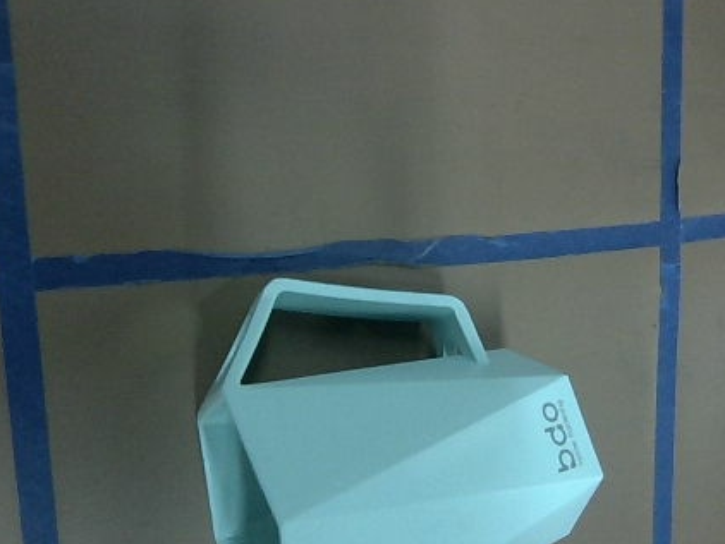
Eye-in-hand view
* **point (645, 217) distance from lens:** 32 cm
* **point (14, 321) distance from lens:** 23 cm
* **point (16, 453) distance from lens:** 24 cm
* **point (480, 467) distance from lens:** 22 cm
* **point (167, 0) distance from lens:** 24 cm
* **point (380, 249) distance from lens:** 28 cm
